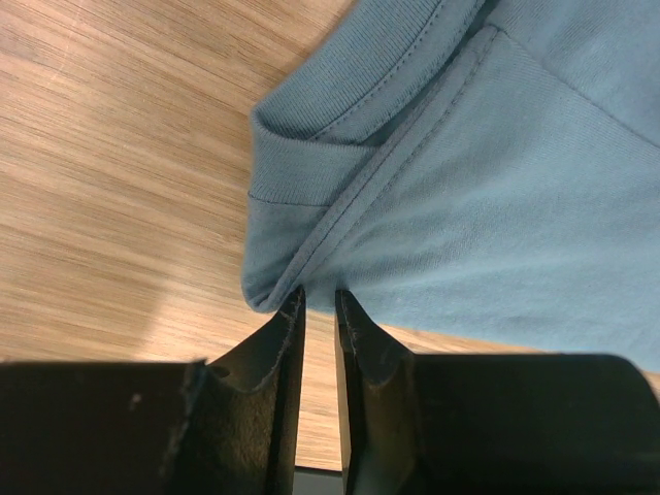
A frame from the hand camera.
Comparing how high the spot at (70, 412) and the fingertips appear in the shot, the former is lower.
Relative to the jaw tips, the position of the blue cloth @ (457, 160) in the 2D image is higher.
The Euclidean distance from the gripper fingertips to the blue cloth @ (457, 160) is 3 inches.
